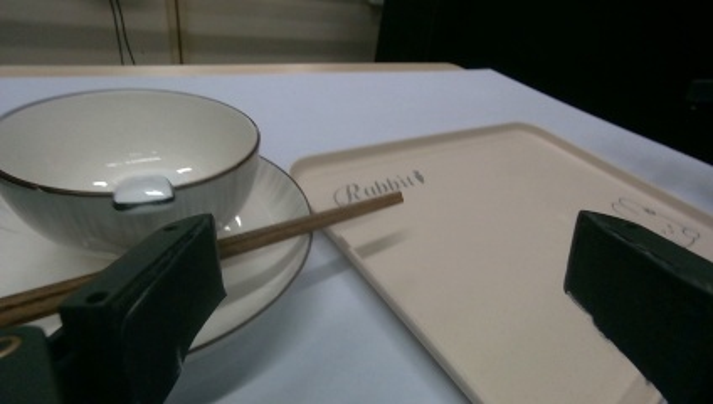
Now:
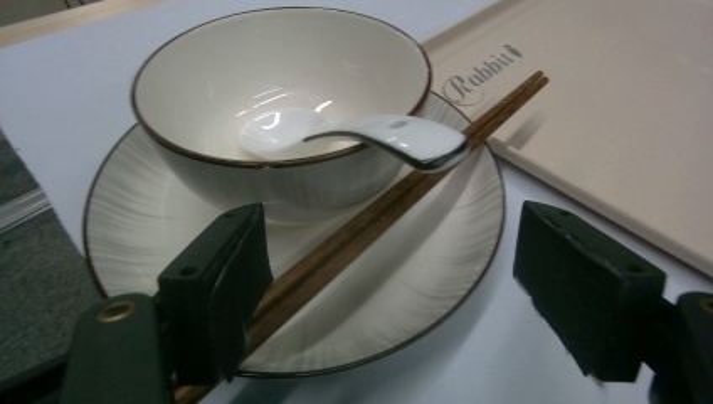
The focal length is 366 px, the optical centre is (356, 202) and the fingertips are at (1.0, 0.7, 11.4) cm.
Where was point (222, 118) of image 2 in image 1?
[90, 165]
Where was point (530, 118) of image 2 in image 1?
[394, 234]
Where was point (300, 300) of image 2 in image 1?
[30, 312]
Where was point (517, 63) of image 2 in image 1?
[415, 186]
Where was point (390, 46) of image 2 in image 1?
[243, 135]
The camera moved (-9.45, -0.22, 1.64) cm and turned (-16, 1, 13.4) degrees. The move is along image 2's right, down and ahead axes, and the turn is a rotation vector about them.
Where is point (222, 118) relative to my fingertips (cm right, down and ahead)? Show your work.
Match in image 1: (90, 165)
Lens distortion: small
Without the rotation = (90, 165) rotated by (16, -1, -13.4) degrees = (54, 125)
Disparity in x = 54 − 222 = -168 px
Pixels from centre = 54 − 356 = -302 px
Depth = (focal length × move right − pixels from centre × move ahead) ÷ disparity = (366 × (-9.45) − (-302) × 1.64) ÷ (-168) = (-3458.7 − (-495.28)) ÷ (-168) = -2963.42 ÷ (-168) = 17.6 cm
Right of the camera = (x − centre x) × depth ÷ focal length = (222 − 356) × 17.6 ÷ 366 = -6.4 cm
Down from the camera = (y − centre y) × depth ÷ focal length = (118 − 202) × 17.6 ÷ 366 = -4.0 cm
Offset = (right, down, depth) − fingertips = (-6.4, -4.0, 17.6) − (1.0, 0.7, 11.4) = (-7.4, -4.7, 6.2) cm
Would the fingertips close on that exact spot? no
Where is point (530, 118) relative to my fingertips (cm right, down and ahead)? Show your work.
Match in image 1: (394, 234)
Lens distortion: small
Without the rotation = (394, 234) rotated by (16, -1, -13.4) degrees = (383, 123)
Disparity in x = 383 − 530 = -147 px
Pixels from centre = 383 − 356 = 27 px
Depth = (focal length × move right − pixels from centre × move ahead) ÷ disparity = (366 × (-9.45) − 27 × 1.64) ÷ (-147) = (-3458.7 − 44.28) ÷ (-147) = -3502.98 ÷ (-147) = 23.8 cm
Right of the camera = (x − centre x) × depth ÷ focal length = (530 − 356) × 23.8 ÷ 366 = 11.3 cm
Down from the camera = (y − centre y) × depth ÷ focal length = (118 − 202) × 23.8 ÷ 366 = -5.5 cm
Offset = (right, down, depth) − fingertips = (11.3, -5.5, 23.8) − (1.0, 0.7, 11.4) = (10.3, -6.2, 12.4) cm
Would the fingertips close on that exact spot? no
